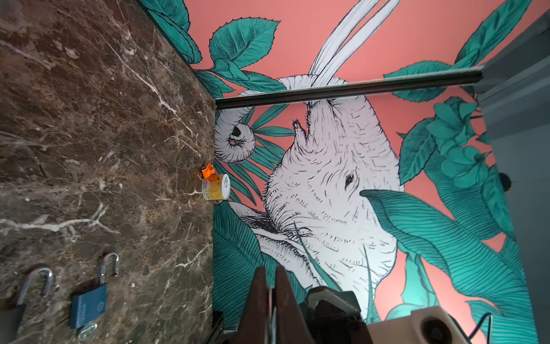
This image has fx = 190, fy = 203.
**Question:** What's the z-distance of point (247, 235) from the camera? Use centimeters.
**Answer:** Approximately 70.7 centimeters.

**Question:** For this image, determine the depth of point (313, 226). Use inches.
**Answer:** Depth: 26.8 inches.

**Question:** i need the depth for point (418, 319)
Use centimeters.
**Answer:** The depth is 18.0 centimeters.

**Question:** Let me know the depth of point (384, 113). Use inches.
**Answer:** About 28.1 inches.

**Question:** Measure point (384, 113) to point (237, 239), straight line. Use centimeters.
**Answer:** The distance is about 69.8 centimeters.

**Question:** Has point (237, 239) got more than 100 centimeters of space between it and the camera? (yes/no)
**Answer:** no

